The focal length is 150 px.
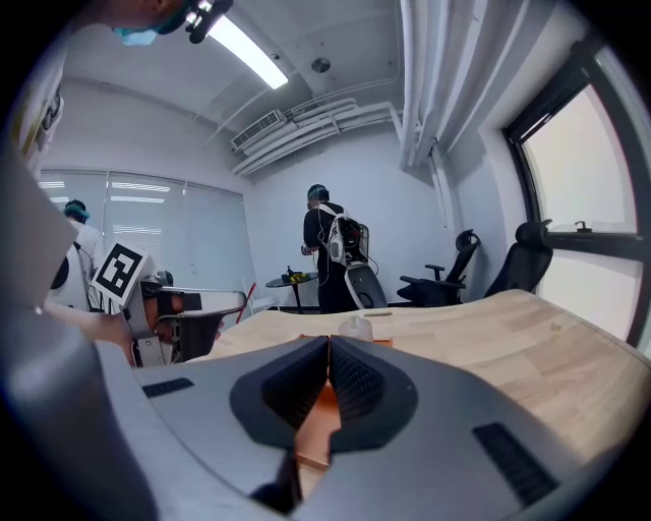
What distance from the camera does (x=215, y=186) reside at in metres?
1.977

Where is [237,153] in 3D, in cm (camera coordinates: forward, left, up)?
(230.3, 169.8, 199.4)

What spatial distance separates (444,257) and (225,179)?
138.86 inches

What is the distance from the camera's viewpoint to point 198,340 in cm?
14.8

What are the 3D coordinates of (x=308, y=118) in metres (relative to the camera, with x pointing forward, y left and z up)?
(1.716, 0.274, 1.990)

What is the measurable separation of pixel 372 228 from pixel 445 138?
54.17 inches

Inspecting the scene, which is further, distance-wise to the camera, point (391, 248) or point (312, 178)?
point (312, 178)

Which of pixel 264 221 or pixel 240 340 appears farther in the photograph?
pixel 264 221

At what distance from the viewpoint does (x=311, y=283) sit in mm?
2376

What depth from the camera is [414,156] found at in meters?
1.528

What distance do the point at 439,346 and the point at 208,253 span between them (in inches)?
100.96

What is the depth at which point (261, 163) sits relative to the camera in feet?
7.187

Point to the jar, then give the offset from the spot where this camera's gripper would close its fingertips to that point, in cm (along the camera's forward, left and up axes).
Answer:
[355, 327], offset (16.9, -5.9, -7.5)

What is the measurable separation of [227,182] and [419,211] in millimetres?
3002

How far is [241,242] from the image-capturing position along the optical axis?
8.000 feet

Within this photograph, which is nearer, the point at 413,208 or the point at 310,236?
the point at 310,236

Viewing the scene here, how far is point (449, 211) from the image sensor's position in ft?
4.298

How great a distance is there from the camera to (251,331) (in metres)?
0.623
